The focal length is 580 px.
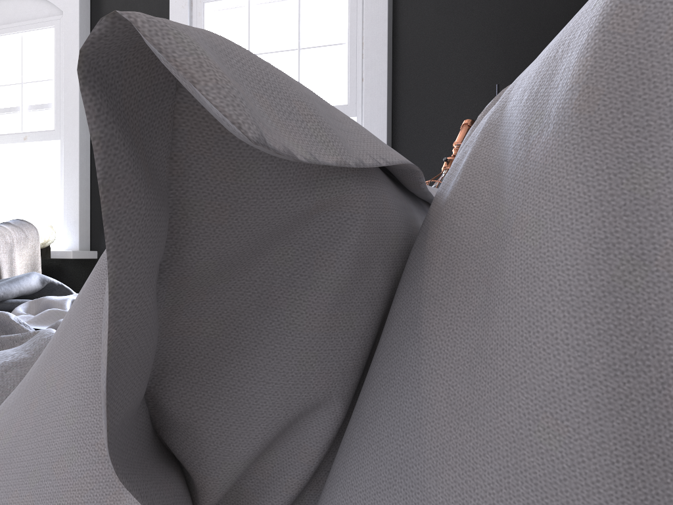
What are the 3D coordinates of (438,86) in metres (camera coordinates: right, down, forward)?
(0.73, -1.27, 4.17)

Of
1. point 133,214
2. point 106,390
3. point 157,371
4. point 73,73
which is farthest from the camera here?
point 73,73

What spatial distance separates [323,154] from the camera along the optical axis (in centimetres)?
24

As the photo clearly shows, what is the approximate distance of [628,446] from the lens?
0.71 feet

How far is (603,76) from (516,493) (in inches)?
6.9

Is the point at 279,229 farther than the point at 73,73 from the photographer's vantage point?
No

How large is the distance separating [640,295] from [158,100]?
0.66 feet

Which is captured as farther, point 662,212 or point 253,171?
point 253,171

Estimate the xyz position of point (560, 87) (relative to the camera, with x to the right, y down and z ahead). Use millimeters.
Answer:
(101, -79, 262)

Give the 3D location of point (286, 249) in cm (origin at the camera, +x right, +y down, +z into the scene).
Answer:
(-3, -1, 32)

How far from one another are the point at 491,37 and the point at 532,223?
421 centimetres

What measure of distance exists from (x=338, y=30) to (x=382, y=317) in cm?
434

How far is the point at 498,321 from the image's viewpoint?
26cm

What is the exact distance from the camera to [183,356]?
0.33m

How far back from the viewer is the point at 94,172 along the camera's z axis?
17.1ft

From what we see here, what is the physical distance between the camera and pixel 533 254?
0.25m

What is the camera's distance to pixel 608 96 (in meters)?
0.24

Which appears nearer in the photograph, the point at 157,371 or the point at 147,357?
the point at 147,357

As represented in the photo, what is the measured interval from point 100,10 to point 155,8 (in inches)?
22.9

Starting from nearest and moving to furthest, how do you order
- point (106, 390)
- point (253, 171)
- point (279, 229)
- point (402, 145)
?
point (106, 390) → point (253, 171) → point (279, 229) → point (402, 145)

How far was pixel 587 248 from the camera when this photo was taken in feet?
0.76

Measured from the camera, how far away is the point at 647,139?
227mm
